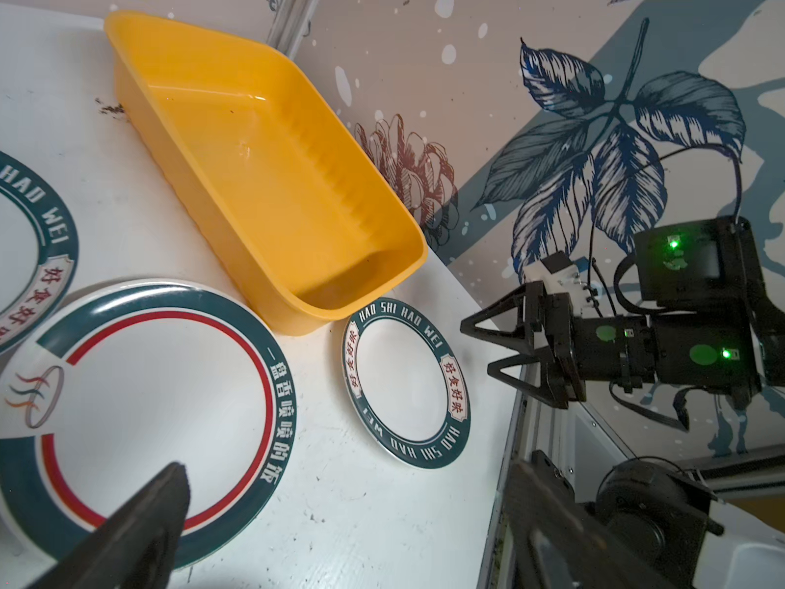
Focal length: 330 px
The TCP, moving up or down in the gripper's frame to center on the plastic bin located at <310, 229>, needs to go 38mm down.
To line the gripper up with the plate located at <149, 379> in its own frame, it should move 138mm left and 73mm down.
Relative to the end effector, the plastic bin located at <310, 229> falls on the left.
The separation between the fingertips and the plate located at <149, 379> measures 200mm.
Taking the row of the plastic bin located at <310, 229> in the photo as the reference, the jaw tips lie below it.
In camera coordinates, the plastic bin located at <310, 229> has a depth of 414mm.
